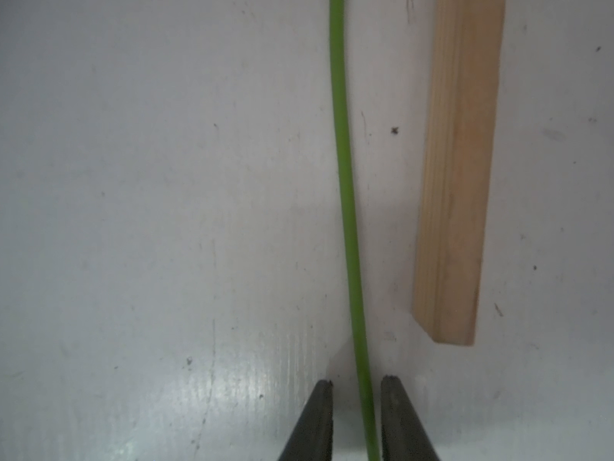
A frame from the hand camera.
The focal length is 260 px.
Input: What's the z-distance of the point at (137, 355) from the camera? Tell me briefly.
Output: It's 9.7 cm away.
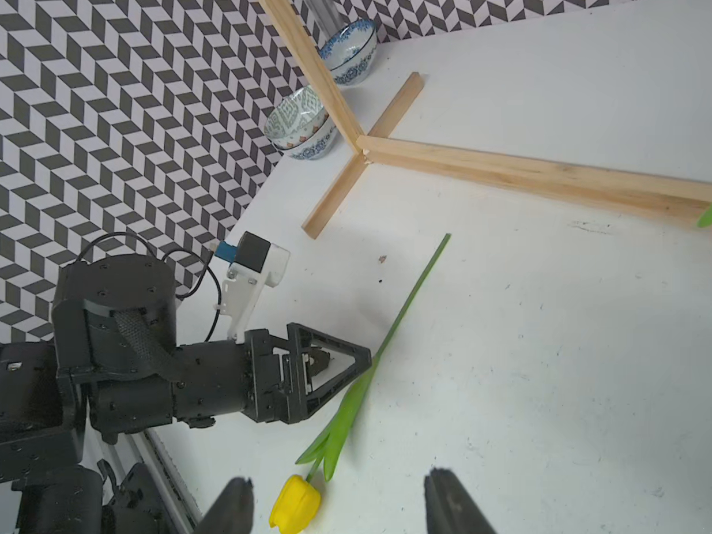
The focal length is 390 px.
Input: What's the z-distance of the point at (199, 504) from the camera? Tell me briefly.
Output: It's 38.1 cm away.
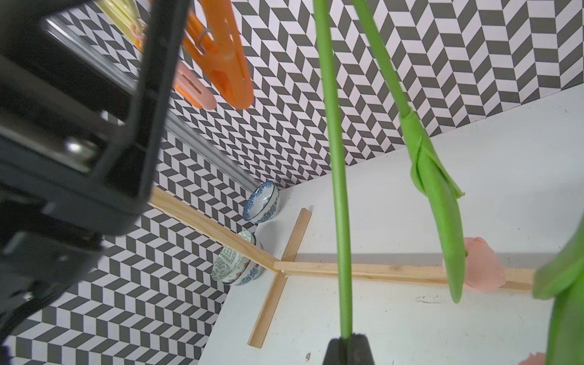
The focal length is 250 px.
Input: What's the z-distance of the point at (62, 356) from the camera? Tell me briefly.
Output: It's 49.5 cm away.
